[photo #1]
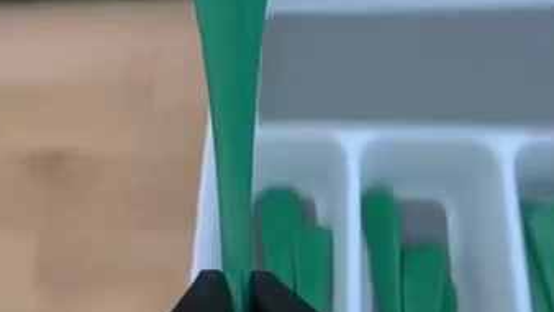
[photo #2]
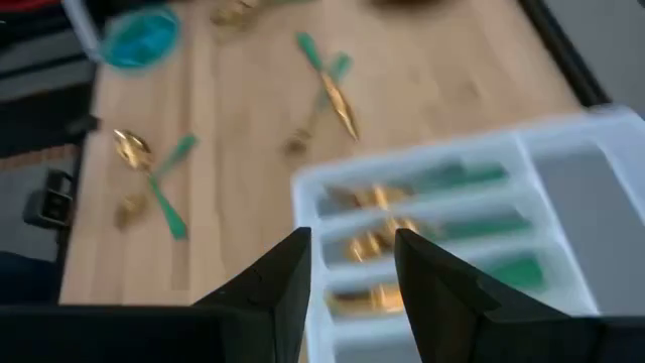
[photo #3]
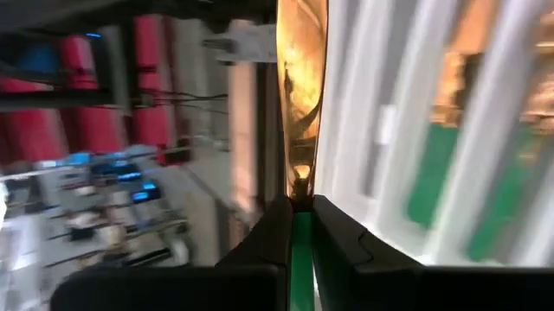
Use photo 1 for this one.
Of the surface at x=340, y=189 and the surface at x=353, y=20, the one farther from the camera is the surface at x=353, y=20.
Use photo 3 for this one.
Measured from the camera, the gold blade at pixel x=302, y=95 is 85 mm away.
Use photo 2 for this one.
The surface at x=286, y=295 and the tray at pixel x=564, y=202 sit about 409 mm from each other.
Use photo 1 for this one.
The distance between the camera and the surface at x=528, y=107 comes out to 290 mm.
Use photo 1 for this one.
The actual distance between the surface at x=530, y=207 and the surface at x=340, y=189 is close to 80 mm.
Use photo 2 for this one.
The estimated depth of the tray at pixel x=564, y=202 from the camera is 364 mm.
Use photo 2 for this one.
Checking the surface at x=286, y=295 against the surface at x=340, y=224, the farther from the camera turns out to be the surface at x=340, y=224.
